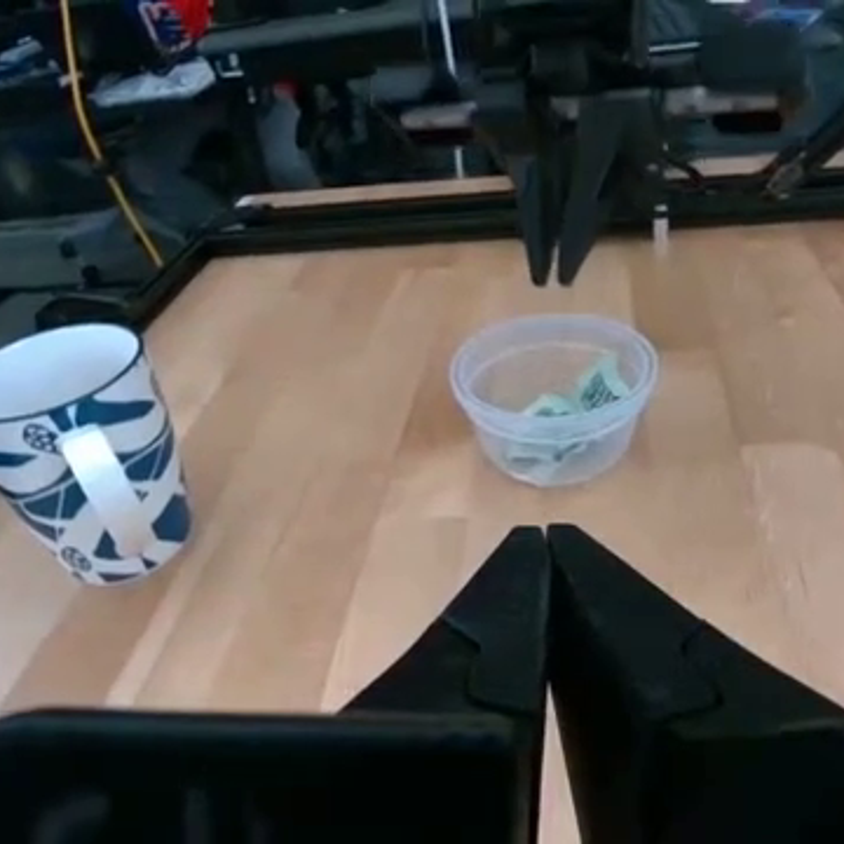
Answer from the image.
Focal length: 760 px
Question: How far off is the blue-and-white patterned cup from whoever took this picture in centimetres?
Answer: By my estimate, the blue-and-white patterned cup is 31.1 centimetres from the camera.

Question: If you measured the blue-and-white patterned cup with a tape, what would you get along its longest side in centimetres?
Answer: The physical length of the blue-and-white patterned cup comes to roughly 12.4 centimetres.

